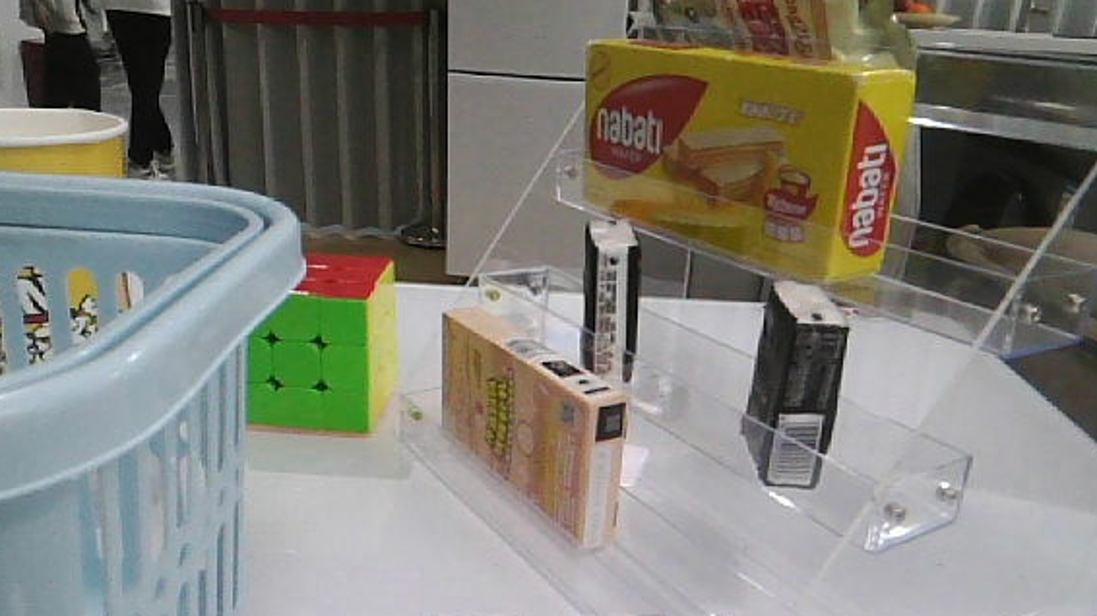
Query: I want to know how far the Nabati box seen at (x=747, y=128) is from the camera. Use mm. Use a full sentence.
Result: The estimated depth of the Nabati box seen at (x=747, y=128) from the camera is 453 millimeters.
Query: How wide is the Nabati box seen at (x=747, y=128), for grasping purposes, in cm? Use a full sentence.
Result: The real-world width of the Nabati box seen at (x=747, y=128) is close to 9.0 centimeters.
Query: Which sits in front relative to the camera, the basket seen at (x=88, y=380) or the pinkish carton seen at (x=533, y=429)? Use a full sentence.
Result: Of the basket seen at (x=88, y=380) and the pinkish carton seen at (x=533, y=429), the camera is closer to the basket.
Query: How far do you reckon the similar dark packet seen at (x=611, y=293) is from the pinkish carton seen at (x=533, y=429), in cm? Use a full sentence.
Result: As the crow flies, the similar dark packet seen at (x=611, y=293) to the pinkish carton seen at (x=533, y=429) is 8.1 centimeters.
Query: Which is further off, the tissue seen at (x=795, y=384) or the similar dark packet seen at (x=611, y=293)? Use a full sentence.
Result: Of the tissue seen at (x=795, y=384) and the similar dark packet seen at (x=611, y=293), the more distant from the viewpoint is the similar dark packet.
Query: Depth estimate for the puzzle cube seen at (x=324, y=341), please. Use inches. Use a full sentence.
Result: The puzzle cube seen at (x=324, y=341) has a depth from the camera of 22.7 inches.
